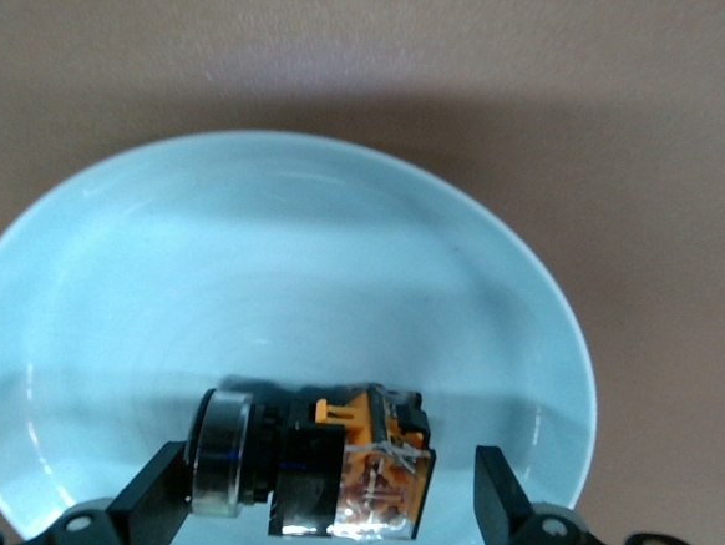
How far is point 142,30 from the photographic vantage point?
119 millimetres

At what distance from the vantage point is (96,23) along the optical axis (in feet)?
0.39

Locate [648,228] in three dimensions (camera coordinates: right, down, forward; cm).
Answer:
(8.1, -1.2, 13.5)

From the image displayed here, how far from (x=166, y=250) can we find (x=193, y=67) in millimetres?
49

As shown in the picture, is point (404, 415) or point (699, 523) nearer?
point (404, 415)

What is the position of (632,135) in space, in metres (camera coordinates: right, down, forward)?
(0.071, -0.036, 0.126)

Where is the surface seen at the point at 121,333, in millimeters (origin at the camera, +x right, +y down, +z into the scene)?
(-73, 19, 146)

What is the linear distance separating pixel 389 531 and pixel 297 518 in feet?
0.09

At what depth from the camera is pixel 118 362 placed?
14.9cm

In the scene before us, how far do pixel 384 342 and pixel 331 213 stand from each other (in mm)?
43

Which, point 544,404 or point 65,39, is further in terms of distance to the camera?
point 544,404

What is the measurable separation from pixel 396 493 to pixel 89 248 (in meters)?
0.11

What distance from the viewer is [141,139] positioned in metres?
0.13

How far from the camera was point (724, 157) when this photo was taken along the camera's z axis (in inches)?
5.01

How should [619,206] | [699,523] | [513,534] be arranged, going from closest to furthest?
[513,534] < [619,206] < [699,523]

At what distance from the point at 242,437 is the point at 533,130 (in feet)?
0.38

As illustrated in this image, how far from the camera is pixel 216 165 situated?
0.12 meters

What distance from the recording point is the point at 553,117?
0.409 feet

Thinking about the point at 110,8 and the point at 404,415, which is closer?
the point at 110,8

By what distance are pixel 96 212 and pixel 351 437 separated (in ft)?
0.30

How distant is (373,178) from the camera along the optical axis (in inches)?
4.84

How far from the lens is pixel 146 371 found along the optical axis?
15.0cm

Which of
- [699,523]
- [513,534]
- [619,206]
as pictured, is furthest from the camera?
[699,523]
